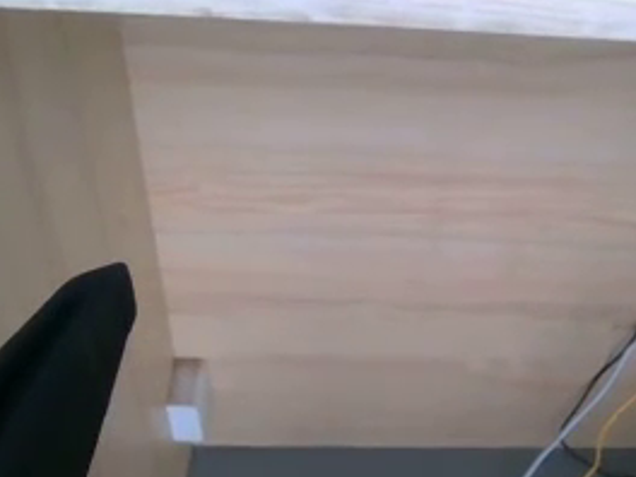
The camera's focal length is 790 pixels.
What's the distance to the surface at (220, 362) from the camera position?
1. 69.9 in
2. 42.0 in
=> 2
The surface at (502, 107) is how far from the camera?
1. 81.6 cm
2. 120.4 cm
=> 1
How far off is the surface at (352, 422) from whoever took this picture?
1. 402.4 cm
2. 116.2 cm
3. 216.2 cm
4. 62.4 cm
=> 2
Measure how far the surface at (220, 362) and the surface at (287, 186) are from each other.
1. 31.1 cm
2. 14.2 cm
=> 1
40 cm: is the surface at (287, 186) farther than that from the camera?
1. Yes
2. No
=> 1
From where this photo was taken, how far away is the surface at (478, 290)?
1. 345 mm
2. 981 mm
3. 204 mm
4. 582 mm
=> 2
